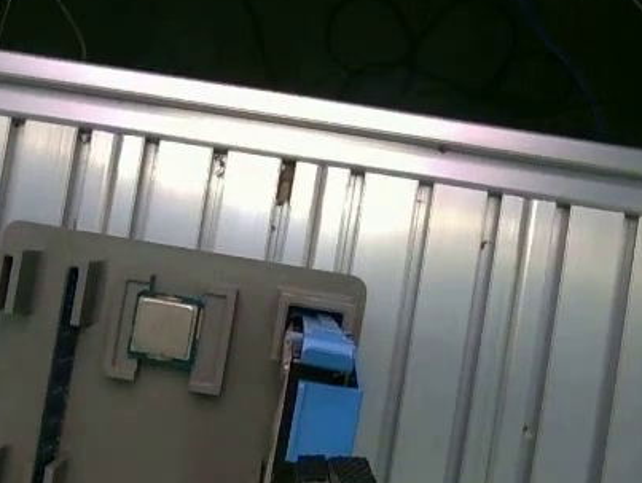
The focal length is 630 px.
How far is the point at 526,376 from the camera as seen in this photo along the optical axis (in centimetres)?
36.5

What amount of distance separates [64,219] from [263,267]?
0.12m

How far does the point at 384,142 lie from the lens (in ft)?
1.21

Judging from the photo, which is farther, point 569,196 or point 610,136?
point 610,136

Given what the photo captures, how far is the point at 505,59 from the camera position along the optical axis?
47.80 inches

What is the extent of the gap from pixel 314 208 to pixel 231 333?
0.280ft

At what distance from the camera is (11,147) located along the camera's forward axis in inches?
14.13

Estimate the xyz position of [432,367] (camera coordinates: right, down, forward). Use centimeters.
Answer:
(6.3, 7.2, 36.3)

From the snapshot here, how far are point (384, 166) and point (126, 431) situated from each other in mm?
209

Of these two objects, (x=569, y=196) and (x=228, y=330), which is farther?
(x=569, y=196)

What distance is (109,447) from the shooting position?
34.5 cm

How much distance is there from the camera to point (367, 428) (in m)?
0.36

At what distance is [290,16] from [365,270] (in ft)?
3.14

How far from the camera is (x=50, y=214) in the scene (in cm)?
35.5

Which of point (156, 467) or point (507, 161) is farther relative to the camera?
point (507, 161)

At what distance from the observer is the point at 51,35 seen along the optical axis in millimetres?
1194

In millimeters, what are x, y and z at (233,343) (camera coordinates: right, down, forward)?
(-49, 57, 349)
